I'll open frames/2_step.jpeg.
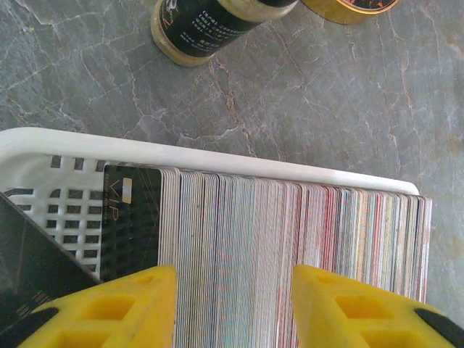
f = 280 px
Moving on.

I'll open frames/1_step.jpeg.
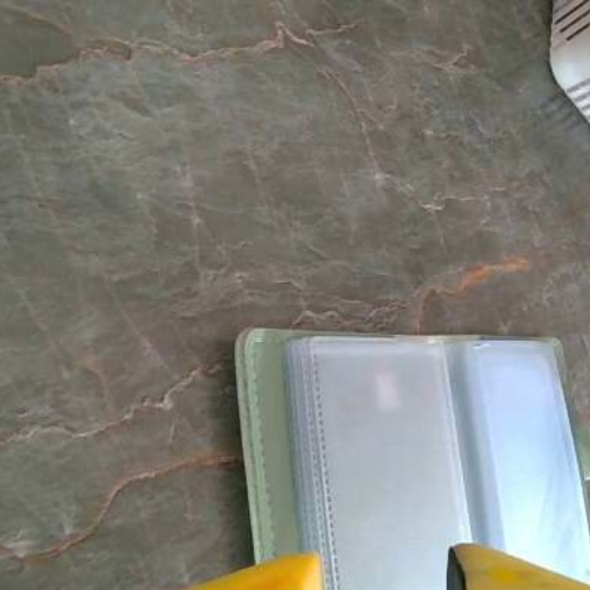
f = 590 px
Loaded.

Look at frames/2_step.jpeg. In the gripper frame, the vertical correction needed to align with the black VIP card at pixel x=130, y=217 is 0.4 inches up.
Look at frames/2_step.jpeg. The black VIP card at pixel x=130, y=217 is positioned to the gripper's left.
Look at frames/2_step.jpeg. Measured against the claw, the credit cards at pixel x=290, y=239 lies right.
